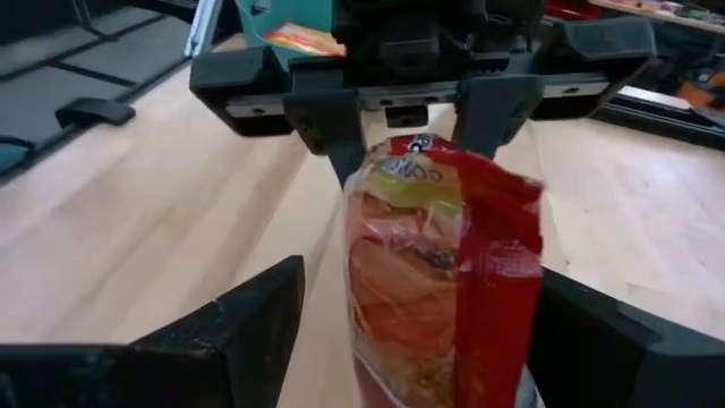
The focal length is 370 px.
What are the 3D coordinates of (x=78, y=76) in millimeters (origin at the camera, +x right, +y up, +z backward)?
(-1506, 681, -1911)

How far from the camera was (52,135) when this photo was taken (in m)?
0.304

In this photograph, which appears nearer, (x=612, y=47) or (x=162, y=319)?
(x=612, y=47)

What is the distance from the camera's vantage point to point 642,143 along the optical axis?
1.575 feet

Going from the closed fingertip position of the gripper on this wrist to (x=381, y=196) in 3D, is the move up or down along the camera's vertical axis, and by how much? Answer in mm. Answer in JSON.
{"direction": "up", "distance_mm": 20}

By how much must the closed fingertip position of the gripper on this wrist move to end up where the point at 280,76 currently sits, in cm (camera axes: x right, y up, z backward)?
(-4.6, 7.3, -4.6)

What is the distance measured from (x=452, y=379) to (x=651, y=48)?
141 millimetres

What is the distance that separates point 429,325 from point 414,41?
4.34 inches

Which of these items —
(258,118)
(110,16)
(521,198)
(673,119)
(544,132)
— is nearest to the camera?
(521,198)

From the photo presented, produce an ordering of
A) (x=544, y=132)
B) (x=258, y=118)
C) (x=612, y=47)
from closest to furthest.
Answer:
(x=612, y=47) < (x=258, y=118) < (x=544, y=132)

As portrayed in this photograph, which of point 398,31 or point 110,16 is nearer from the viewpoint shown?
point 398,31

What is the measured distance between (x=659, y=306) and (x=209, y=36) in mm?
552

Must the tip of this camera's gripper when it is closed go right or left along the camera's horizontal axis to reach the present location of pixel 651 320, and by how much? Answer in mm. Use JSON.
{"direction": "right", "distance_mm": 41}

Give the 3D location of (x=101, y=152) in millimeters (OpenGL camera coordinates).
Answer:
(-216, 44, -298)

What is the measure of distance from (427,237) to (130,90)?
411mm

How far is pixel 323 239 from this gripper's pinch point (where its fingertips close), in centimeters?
16.5

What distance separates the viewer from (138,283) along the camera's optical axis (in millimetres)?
219

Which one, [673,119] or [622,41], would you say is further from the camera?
[673,119]

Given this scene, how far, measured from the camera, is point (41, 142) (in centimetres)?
29.4

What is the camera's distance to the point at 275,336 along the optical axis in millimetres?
81

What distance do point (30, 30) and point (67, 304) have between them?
2772mm

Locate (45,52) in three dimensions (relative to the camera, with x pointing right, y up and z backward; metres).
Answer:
(-1.776, 0.853, -2.024)

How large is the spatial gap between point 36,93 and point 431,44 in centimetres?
228.6

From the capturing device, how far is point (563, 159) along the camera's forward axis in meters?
0.413

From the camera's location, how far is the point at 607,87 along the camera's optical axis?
6.22 inches

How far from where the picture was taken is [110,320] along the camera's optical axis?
7.91 inches

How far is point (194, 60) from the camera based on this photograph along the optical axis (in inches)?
5.95
